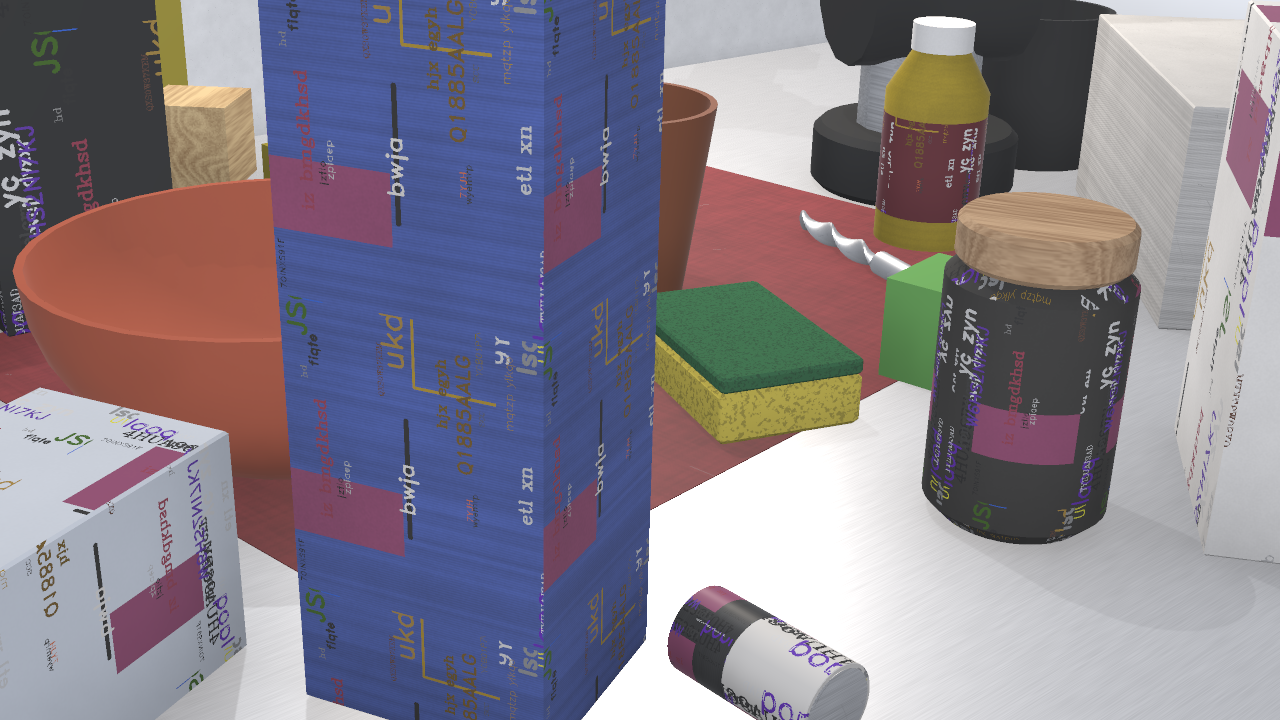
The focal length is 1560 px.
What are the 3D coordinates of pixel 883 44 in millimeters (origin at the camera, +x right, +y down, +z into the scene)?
(127, -165, 815)

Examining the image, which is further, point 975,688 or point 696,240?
point 696,240

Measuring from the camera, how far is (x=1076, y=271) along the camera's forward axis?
465 mm

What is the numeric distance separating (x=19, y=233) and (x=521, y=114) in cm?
37.9

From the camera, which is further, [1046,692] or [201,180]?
[201,180]

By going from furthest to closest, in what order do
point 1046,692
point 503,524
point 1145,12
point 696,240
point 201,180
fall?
point 1145,12
point 201,180
point 696,240
point 1046,692
point 503,524

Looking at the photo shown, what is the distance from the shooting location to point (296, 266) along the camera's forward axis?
368mm

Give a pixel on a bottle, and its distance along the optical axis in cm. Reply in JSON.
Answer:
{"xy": [931, 138], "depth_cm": 75.3}

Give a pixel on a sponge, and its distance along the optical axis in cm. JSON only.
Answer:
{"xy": [752, 363], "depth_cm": 56.9}

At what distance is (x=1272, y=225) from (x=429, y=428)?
25.8cm

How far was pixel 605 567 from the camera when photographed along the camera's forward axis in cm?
40.6

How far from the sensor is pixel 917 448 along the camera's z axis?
0.569m

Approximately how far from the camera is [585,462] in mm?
381

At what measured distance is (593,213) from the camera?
35.9 cm

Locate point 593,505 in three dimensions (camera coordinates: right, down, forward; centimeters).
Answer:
(-1.2, 3.7, 39.1)

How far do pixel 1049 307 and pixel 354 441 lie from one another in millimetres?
215

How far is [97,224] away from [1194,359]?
402mm

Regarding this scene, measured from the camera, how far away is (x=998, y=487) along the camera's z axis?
1.618 feet

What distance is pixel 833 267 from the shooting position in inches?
29.53
